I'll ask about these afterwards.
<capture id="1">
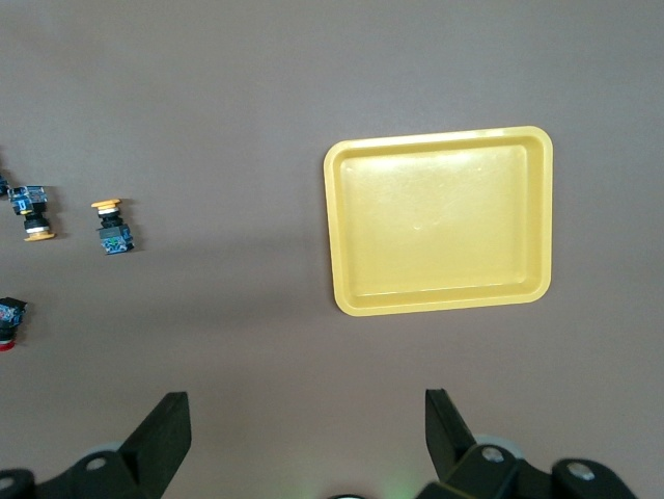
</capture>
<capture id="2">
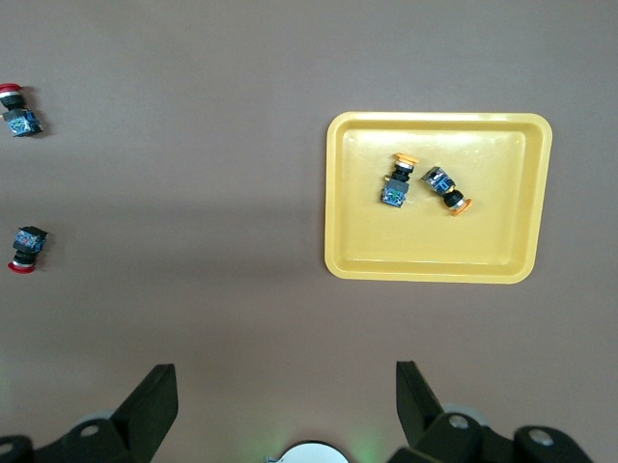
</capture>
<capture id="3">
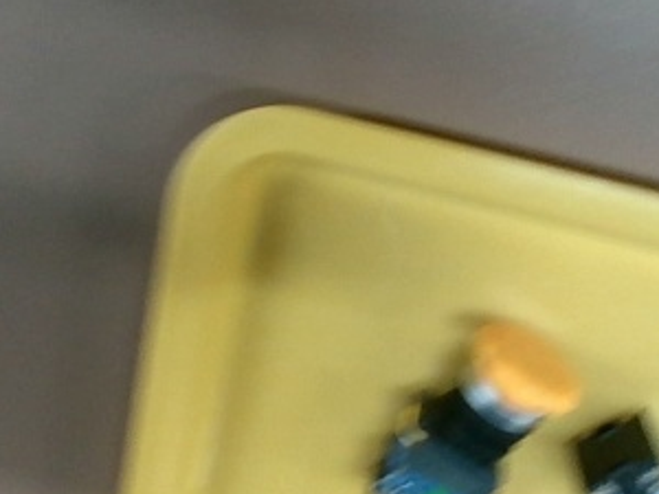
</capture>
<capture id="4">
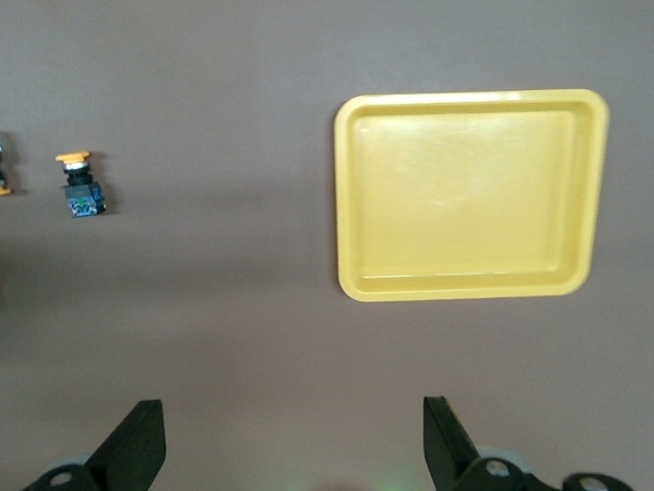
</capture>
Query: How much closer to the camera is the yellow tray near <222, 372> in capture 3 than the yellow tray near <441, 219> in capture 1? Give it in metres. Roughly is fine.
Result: 0.30 m.
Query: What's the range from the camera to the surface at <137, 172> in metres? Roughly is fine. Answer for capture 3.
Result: 0.30 m.
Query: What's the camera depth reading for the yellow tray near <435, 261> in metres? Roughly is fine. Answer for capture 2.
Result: 0.62 m.
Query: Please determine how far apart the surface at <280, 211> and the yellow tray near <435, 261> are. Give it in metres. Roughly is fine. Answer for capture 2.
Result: 0.27 m.
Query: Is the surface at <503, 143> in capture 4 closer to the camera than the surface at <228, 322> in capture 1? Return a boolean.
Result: True
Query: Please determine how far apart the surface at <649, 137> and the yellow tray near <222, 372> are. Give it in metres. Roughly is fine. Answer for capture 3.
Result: 0.17 m.
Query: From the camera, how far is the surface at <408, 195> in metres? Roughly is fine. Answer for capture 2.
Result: 0.60 m.
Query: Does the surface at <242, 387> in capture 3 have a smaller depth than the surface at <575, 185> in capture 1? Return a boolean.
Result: True
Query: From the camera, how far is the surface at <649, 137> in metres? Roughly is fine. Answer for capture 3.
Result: 0.27 m.
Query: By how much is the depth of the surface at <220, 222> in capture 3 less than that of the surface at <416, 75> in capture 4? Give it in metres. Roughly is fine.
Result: 0.26 m.
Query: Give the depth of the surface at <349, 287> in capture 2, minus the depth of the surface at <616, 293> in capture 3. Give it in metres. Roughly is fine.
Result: 0.36 m.
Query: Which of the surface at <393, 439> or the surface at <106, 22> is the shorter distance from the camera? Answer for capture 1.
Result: The surface at <106, 22>.
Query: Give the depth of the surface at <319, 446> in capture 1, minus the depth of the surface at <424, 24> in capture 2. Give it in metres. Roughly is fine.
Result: 0.15 m.
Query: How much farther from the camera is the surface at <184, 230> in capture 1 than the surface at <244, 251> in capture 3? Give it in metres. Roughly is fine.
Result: 0.32 m.
